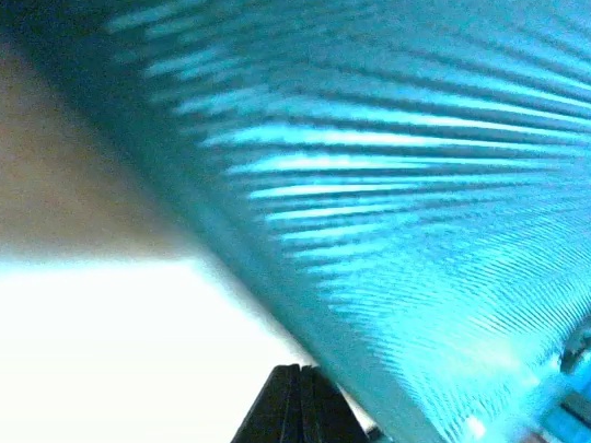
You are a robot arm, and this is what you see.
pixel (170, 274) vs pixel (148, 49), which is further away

Pixel (170, 274)

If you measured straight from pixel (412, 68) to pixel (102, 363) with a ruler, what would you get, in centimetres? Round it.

12 cm

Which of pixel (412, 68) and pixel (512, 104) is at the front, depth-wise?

Pixel (412, 68)

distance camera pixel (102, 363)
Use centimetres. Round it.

11 cm

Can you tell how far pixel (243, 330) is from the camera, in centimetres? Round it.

14 cm

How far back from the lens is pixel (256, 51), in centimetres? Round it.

10 cm

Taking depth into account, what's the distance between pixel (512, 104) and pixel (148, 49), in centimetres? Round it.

14 cm

